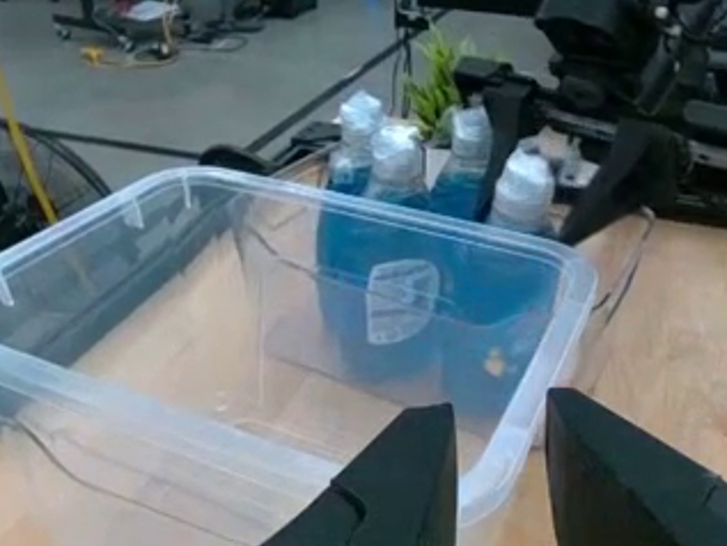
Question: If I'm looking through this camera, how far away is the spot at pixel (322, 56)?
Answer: 448.1 centimetres

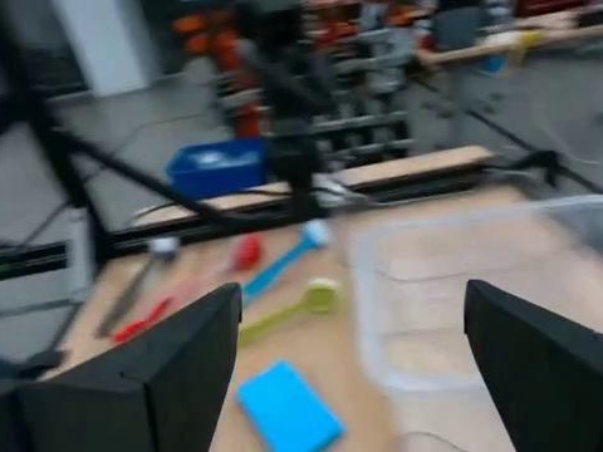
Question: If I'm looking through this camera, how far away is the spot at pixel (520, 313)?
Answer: 8.2 centimetres

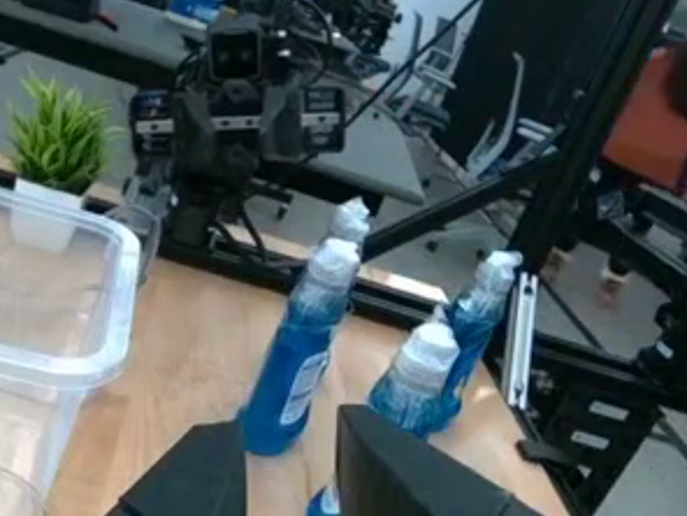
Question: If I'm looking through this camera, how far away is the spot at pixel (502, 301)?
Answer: 66.4 centimetres

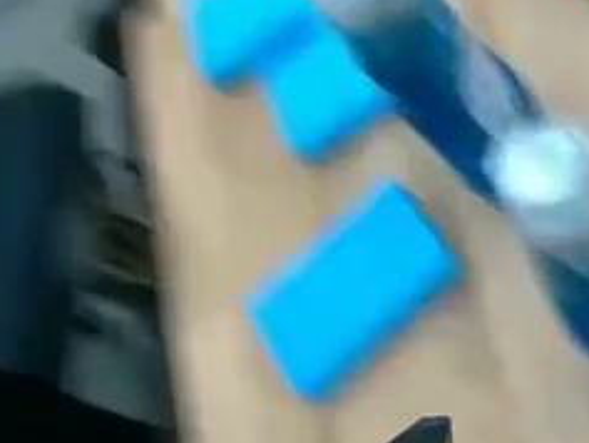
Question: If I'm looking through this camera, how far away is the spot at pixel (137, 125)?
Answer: 56.2 centimetres

